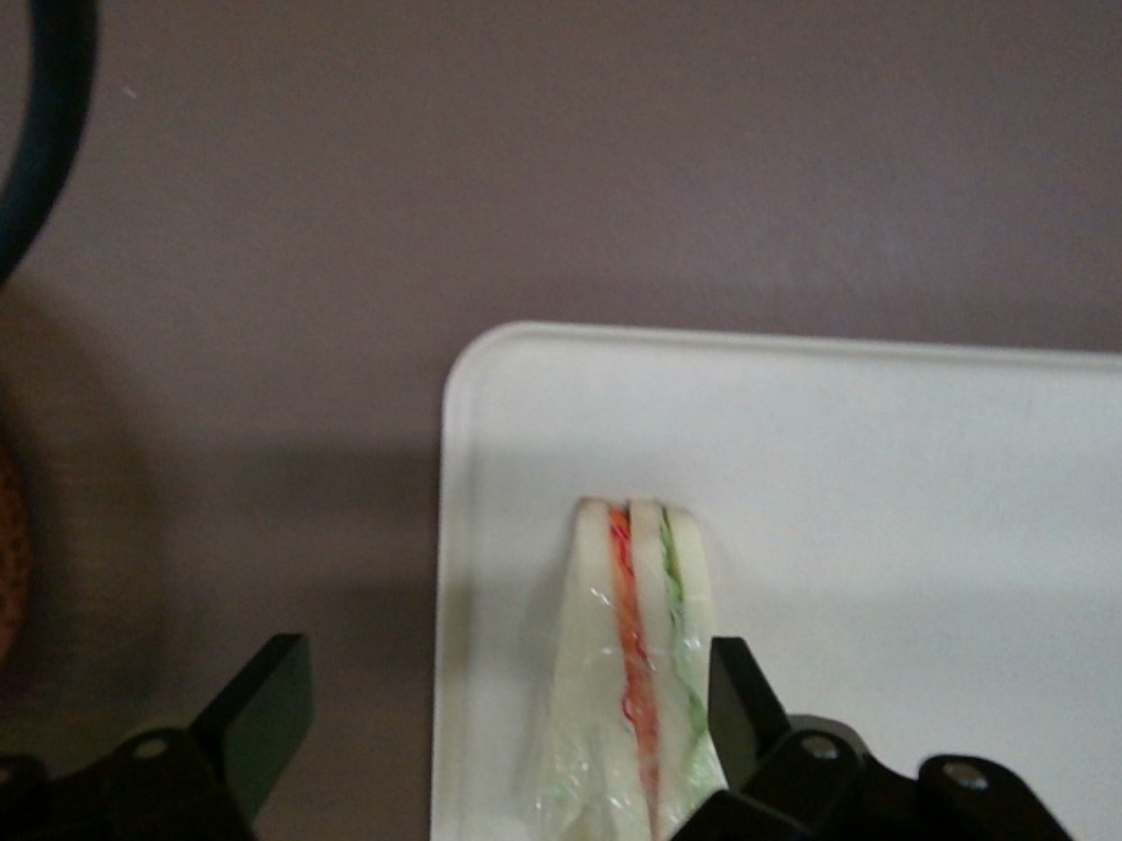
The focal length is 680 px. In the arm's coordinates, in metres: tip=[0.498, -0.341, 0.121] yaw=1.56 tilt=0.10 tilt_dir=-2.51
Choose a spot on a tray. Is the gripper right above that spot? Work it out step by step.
Tray: pixel (910, 528)
Going straight down, the gripper lands at: (552, 531)
Offset right in the image ≈ 0.146 m
Offset up in the image ≈ 0.001 m
Image right, in the arm's axes = (cos(yaw), sin(yaw)) = (cos(1.56), sin(1.56)) = (0.011, 1.000)
Image up, in the arm's axes = (-sin(yaw), cos(yaw)) = (-1.000, 0.011)
Move = offset right × image right + offset up × image up = 0.146 × (0.011, 1.000) + 0.001 × (-1.000, 0.011) = (0.001, 0.146) m
Goal = tip + move = (0.498, -0.341) + (0.001, 0.146) = (0.499, -0.195) m
Distance to move = √(0.001² + 0.146²) = 0.146 m
Lined up (within 0.02 m)? 0.146 ≥ 0.02, so no
